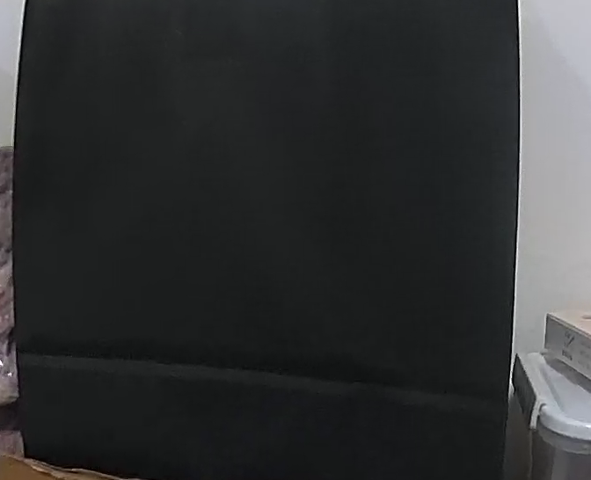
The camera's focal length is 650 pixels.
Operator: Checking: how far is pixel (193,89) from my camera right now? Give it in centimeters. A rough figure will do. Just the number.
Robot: 29
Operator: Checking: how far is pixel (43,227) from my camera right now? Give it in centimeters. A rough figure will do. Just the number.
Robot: 32
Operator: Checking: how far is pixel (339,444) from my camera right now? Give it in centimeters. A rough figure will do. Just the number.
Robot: 28
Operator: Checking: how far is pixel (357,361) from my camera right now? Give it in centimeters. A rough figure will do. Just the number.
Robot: 27
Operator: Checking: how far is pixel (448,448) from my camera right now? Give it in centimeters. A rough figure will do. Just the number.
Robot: 26
